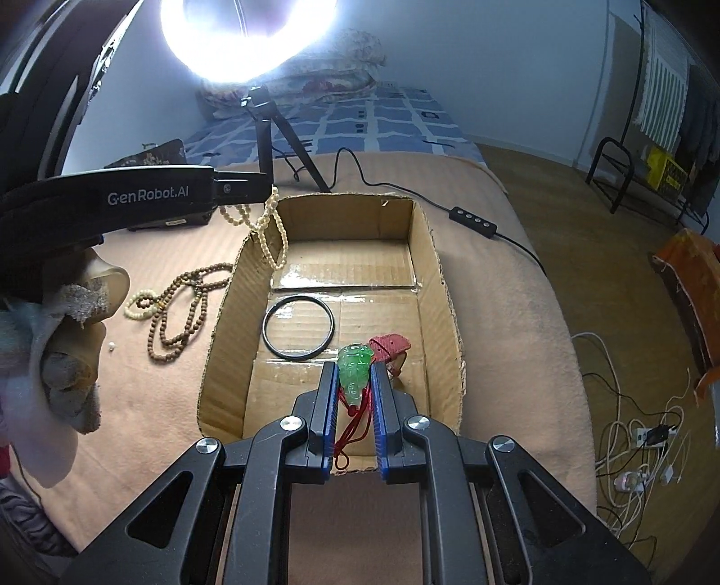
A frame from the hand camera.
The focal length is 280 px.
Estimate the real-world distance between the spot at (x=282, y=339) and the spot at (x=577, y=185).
The spot at (x=577, y=185) lies at a distance from the spot at (x=282, y=339) of about 1787 mm.
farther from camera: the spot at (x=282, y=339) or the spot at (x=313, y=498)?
When the spot at (x=282, y=339) and the spot at (x=313, y=498) are compared by camera distance, the farther is the spot at (x=282, y=339).
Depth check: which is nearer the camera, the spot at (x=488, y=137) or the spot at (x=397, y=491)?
Checking the spot at (x=488, y=137) against the spot at (x=397, y=491), the one with less depth is the spot at (x=397, y=491).
